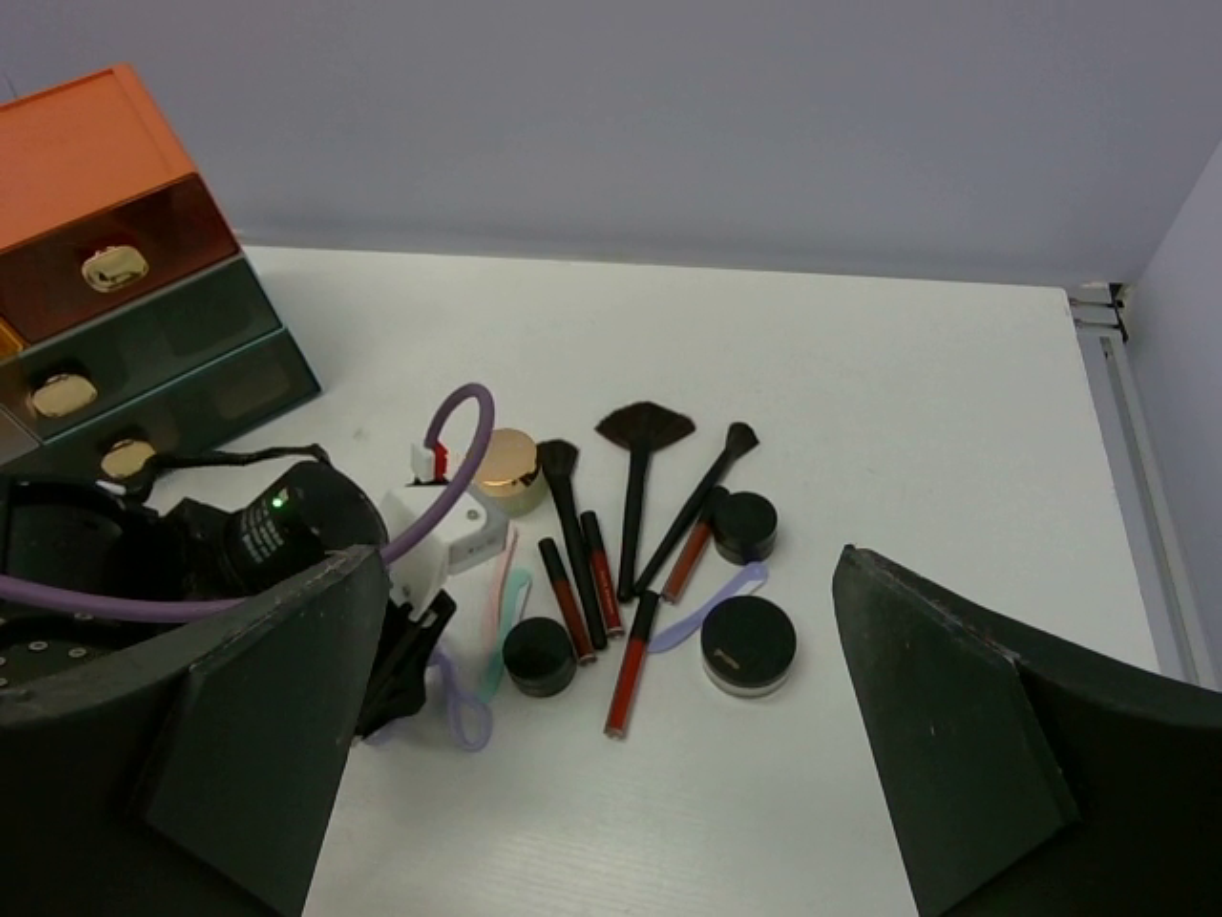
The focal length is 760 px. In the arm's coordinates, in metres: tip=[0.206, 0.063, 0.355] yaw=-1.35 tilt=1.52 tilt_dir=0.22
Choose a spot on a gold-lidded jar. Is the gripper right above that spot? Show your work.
Gold-lidded jar: at (510, 482)
Going straight down, the gripper lands at: (668, 873)
Offset right in the picture ≈ -0.105 m
Offset up in the picture ≈ 0.257 m
Picture right, in the arm's axes = (cos(yaw), sin(yaw)) = (cos(-1.35), sin(-1.35)) = (0.219, -0.976)
Picture up, in the arm's axes = (-sin(yaw), cos(yaw)) = (0.976, 0.219)
Move = offset right × picture right + offset up × picture up = -0.105 × (0.219, -0.976) + 0.257 × (0.976, 0.219) = (0.228, 0.159) m
Goal = tip + move = (0.206, 0.063) + (0.228, 0.159) = (0.434, 0.222) m
Length of the move = √(0.228² + 0.159²) = 0.278 m
Lined up (within 0.02 m)? 0.278 ≥ 0.02, so no
